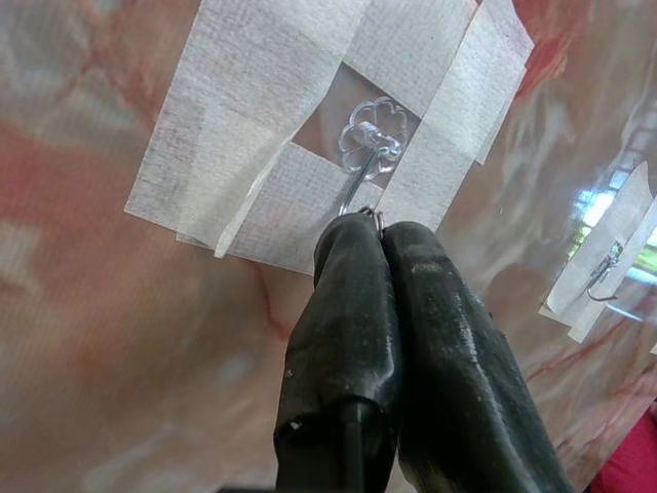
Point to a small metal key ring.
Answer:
(381,223)

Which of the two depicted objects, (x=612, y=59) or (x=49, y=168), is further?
(x=612, y=59)

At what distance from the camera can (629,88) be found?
0.178 m

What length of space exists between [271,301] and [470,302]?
0.245 ft

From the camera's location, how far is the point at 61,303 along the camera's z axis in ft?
0.311

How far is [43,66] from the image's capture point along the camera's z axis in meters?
0.075

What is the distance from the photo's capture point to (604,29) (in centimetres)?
15.1

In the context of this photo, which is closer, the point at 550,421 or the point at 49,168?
the point at 49,168

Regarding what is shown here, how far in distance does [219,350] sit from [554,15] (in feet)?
0.501

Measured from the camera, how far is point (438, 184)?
0.462ft

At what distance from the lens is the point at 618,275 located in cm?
26.7

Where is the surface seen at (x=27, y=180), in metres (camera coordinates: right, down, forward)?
(-0.059, -0.012, 0.081)

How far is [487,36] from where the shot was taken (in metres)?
0.123

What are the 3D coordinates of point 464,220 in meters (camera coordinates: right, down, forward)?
(0.053, -0.008, 0.157)

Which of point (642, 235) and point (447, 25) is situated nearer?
point (447, 25)

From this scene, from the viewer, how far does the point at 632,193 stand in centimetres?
22.4

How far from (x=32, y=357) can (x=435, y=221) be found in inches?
4.94

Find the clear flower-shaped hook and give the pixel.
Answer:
(373,140)

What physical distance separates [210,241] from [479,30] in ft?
0.324
